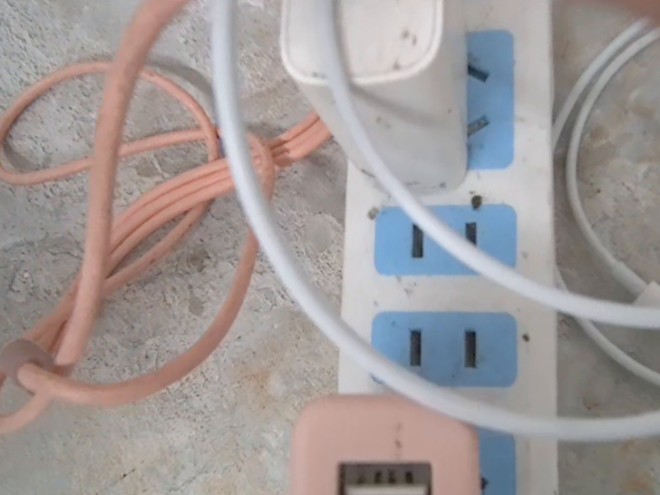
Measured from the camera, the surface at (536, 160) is 5.6 inches away.
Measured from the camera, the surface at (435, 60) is 3.6 inches away.
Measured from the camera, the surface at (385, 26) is 3.7 inches away.
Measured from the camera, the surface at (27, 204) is 8.5 inches away.
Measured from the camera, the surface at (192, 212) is 7.8 inches away.
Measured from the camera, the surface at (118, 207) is 8.1 inches away.
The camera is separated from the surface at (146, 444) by 7.5 inches.
